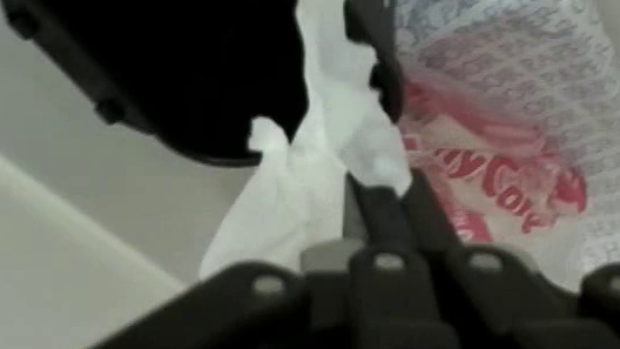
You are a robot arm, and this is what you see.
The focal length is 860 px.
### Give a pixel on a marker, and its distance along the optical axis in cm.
This image doesn't seem to have a marker in it.

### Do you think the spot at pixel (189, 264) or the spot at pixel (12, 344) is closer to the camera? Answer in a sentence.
The spot at pixel (12, 344) is closest.

